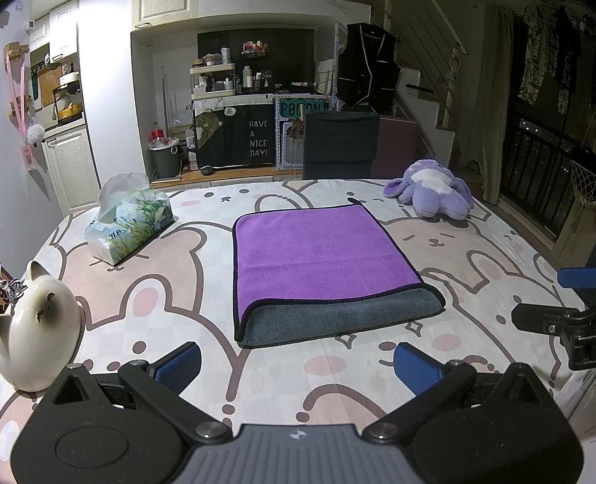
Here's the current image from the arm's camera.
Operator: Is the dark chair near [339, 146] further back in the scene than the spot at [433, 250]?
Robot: yes
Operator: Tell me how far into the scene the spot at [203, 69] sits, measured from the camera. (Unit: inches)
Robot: I'd estimate 70in.
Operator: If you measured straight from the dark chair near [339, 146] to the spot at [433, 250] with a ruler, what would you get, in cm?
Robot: That's roughly 96cm.
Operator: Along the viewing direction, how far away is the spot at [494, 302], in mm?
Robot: 409mm from the camera.
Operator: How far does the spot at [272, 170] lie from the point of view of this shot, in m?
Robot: It's roughly 2.26m from the lens.
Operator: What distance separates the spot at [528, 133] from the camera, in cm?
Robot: The camera is 211cm from the spot at [528, 133].
